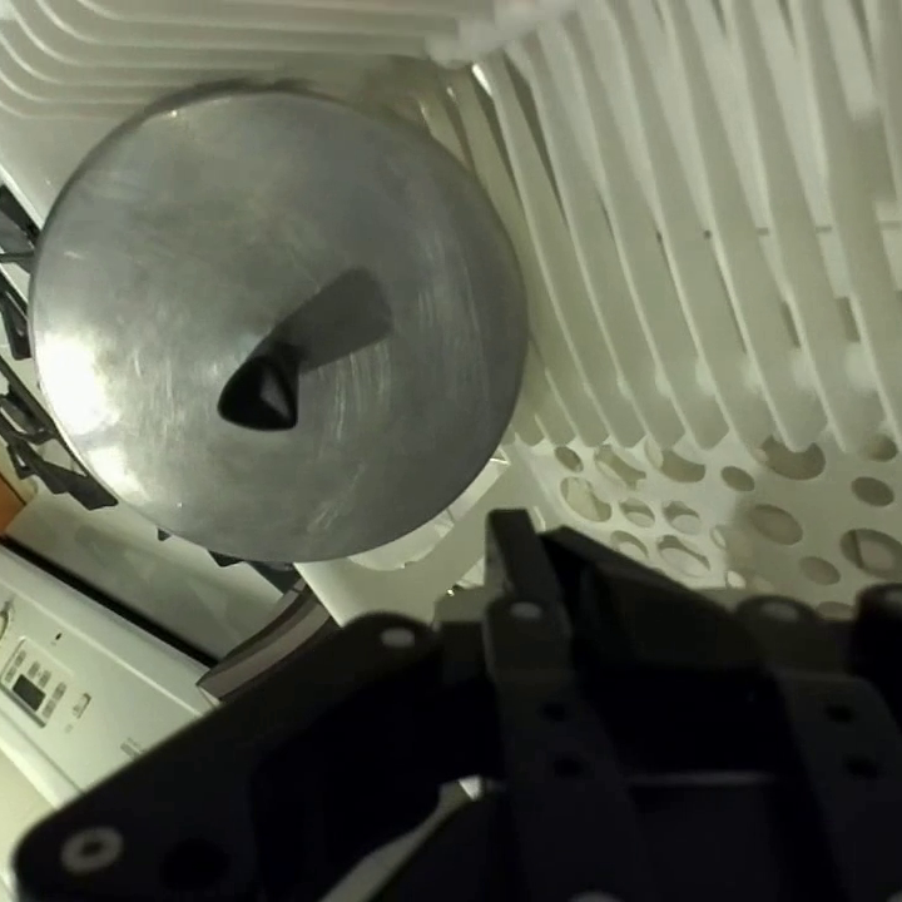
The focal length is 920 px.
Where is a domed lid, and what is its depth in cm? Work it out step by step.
Pixel: (281, 327)
Edge pixels: (34, 276), (521, 373)
Size in the image = sqrt((521 - 34)**2 + (373 - 276)**2) = 497 px
Physical size ~ 15.2 cm
Depth = focal length * physical size / size in the image = 920 * 15.2 / 497 = 28.1 cm
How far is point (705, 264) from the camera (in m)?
0.260
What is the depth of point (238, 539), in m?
0.315
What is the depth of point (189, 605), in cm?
93.4
